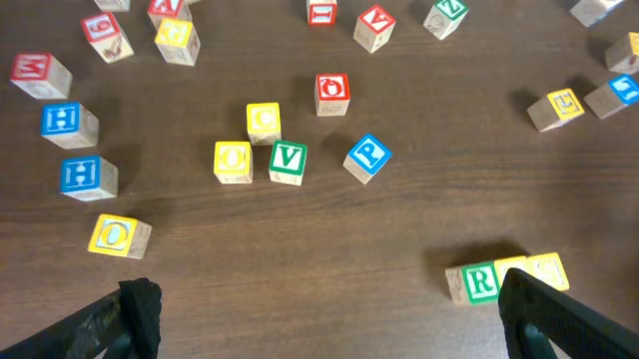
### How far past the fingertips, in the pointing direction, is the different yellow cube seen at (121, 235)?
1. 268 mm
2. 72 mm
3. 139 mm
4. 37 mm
3

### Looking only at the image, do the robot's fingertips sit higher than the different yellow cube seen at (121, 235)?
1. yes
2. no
2

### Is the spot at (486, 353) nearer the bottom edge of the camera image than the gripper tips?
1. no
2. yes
2

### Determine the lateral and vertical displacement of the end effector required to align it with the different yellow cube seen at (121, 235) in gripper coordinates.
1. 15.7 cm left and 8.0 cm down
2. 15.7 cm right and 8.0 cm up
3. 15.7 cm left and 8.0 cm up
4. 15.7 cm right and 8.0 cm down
1

